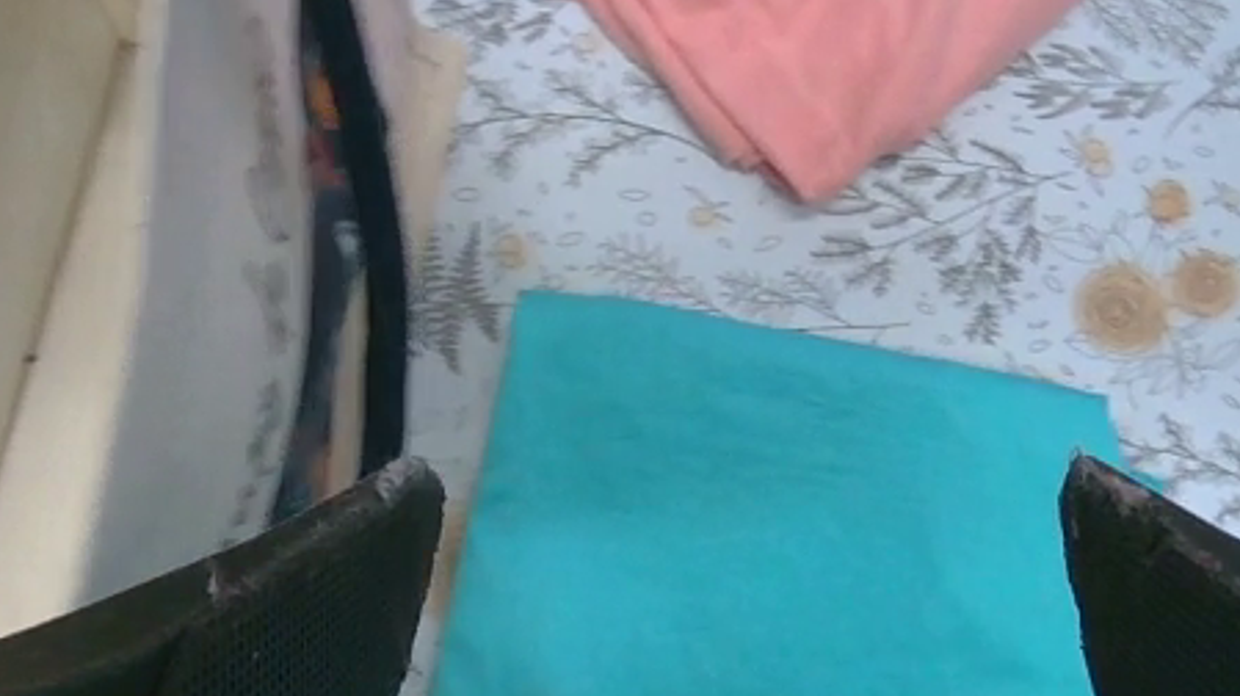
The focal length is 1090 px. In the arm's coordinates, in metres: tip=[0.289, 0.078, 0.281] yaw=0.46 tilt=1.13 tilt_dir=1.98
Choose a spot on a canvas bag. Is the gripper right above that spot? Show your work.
Canvas bag: at (95, 233)
Going straight down, the gripper lands at: (681, 568)
Gap right in the image: about -0.224 m
Gap up in the image: about 0.122 m
Image right, in the arm's axes = (cos(yaw), sin(yaw)) = (cos(0.46), sin(0.46)) = (0.896, 0.444)
Image up, in the arm's axes = (-sin(yaw), cos(yaw)) = (-0.444, 0.896)
Move = gap right * image right + gap up * image up = -0.224 * (0.896, 0.444) + 0.122 * (-0.444, 0.896) = (-0.255, 0.010) m
Target = tip + move = (0.289, 0.078) + (-0.255, 0.010) = (0.034, 0.088) m
Length of the move = sqrt((-0.255)^2 + 0.010^2) = 0.255 m
Lined up (within 0.02 m)? 0.255 >= 0.02, so no
